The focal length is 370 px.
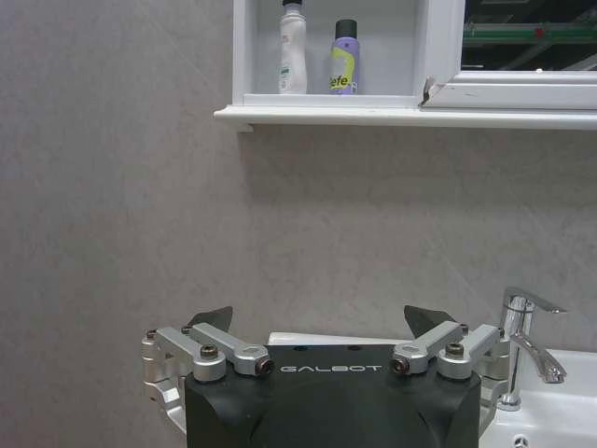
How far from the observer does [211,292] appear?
0.676 m

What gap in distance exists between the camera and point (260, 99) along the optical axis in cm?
52.7

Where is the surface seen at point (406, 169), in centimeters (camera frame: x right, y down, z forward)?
(17.9, -10.0, 61.4)

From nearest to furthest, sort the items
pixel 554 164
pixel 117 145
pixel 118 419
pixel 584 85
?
pixel 584 85
pixel 554 164
pixel 117 145
pixel 118 419

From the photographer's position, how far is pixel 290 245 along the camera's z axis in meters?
0.650

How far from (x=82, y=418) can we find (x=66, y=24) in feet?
2.464

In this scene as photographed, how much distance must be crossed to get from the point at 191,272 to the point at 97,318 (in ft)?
0.708

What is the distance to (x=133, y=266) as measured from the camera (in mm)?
685

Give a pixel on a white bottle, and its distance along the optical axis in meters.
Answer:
(292, 47), 0.543 meters

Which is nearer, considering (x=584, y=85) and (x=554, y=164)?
(x=584, y=85)

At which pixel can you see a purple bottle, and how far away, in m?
(344, 58), 0.545 m

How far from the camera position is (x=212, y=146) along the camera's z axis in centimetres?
64.4

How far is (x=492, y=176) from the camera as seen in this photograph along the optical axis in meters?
0.601

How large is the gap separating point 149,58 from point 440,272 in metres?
0.626

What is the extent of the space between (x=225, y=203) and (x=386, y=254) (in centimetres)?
29.6

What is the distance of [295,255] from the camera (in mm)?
651

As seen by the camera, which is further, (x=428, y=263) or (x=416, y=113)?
(x=428, y=263)

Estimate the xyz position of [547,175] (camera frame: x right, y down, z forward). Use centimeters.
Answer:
(40.4, -8.7, 59.3)

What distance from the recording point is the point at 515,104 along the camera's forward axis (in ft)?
1.585
